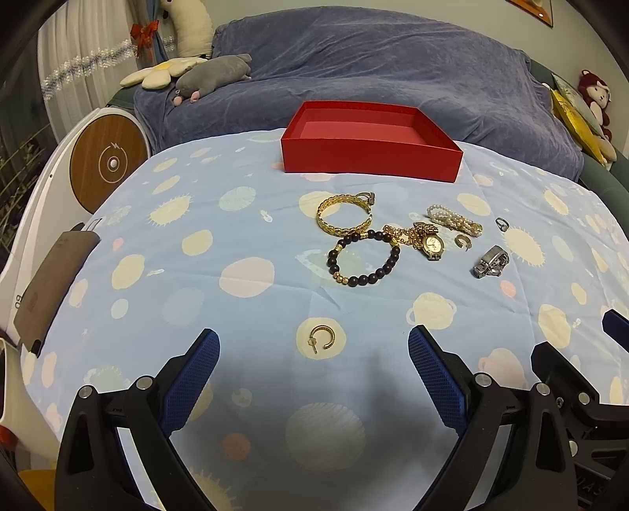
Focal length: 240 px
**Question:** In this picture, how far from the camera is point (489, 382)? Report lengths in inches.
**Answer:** Roughly 2.5 in from the viewpoint.

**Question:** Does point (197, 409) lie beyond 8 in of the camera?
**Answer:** No.

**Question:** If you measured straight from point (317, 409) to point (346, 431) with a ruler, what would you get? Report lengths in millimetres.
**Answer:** About 24 mm.

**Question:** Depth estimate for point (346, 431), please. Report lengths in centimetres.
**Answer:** Around 12.2 cm.

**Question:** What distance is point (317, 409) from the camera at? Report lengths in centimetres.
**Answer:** Depth: 13.2 cm.

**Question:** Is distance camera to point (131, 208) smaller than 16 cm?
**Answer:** No.

